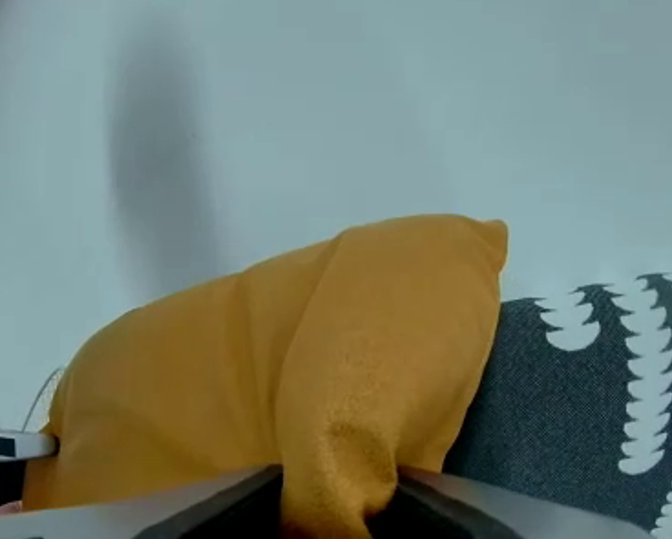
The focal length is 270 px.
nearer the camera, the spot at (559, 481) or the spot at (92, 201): The spot at (559, 481).
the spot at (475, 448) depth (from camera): 18 centimeters.
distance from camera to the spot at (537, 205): 21 centimeters.
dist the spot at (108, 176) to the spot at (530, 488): 66 centimeters.
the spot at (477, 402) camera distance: 19 centimeters.
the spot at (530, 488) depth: 16 centimeters.
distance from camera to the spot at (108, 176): 37 centimeters.
